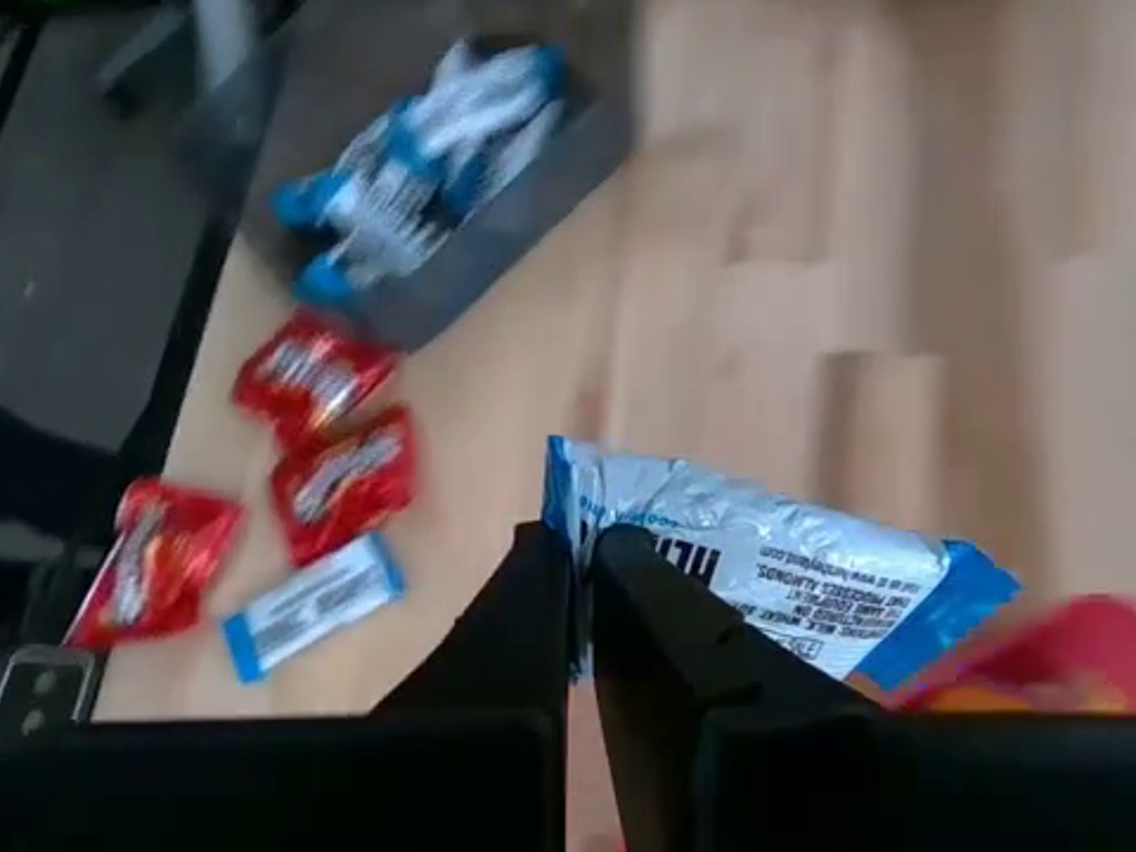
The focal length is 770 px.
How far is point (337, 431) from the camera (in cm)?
36.2
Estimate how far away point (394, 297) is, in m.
0.335
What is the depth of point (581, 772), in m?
0.303
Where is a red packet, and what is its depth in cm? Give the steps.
Position in the image: (178, 521)
Edges: (128, 640), (191, 487)
Span in pixels = sqrt((191 - 128)**2 + (640 - 487)**2) = 165 px
Real span ~ 7.8 cm
Distance from the camera = focal length * real span / span in pixels = 770 * 7.8 / 165 = 36.4 cm
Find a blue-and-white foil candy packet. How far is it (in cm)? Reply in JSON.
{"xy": [867, 592], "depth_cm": 11.7}
